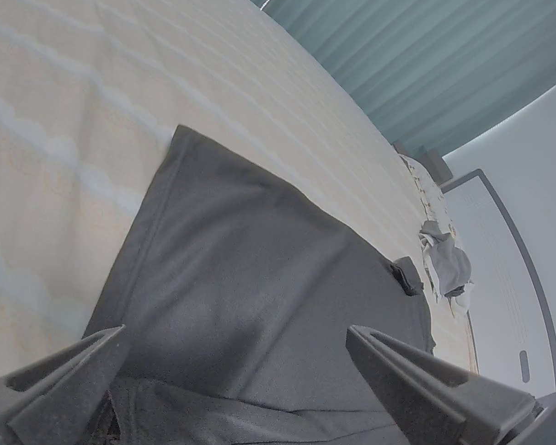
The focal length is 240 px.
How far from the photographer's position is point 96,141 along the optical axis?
12.7 cm

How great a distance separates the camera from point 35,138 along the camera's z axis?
9.3cm

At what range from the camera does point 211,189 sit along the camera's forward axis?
0.590 ft

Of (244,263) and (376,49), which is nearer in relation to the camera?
(244,263)

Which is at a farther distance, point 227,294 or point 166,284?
point 227,294

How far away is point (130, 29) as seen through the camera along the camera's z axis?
19.6 centimetres

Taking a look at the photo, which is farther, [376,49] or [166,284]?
[376,49]

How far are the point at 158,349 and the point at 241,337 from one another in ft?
0.19

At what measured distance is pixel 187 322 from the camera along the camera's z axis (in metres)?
0.13

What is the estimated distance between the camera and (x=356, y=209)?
0.42 metres

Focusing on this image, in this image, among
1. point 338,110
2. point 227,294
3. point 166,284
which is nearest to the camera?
point 166,284

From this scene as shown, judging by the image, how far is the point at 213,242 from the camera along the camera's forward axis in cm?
16.6

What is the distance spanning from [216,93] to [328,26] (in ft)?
4.36

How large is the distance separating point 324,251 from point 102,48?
0.32m

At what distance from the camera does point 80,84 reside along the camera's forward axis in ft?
0.41

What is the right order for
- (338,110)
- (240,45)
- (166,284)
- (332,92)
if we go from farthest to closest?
1. (332,92)
2. (338,110)
3. (240,45)
4. (166,284)

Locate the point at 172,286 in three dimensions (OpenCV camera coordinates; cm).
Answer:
(-6.3, 3.9, 13.2)

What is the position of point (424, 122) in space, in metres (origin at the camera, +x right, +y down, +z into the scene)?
(1.057, -0.687, 1.498)

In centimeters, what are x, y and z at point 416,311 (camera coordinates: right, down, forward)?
(28.5, 17.8, 44.4)

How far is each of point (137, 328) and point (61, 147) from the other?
4.72 inches

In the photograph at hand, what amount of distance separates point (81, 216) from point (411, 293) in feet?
1.69

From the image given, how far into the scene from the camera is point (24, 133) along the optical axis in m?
0.09

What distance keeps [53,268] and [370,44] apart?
164.2 centimetres
